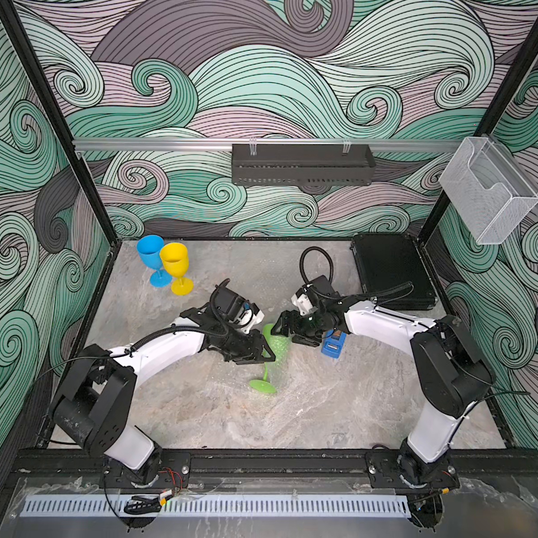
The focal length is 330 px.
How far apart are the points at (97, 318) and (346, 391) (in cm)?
76.9
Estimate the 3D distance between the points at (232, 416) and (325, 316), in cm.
36.6
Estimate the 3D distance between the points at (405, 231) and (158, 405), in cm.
106.1
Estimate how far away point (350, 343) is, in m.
0.960
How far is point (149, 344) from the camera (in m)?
0.526
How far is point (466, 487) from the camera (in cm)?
72.7
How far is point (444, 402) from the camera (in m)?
0.492
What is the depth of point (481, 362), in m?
0.499
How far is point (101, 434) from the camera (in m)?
0.433
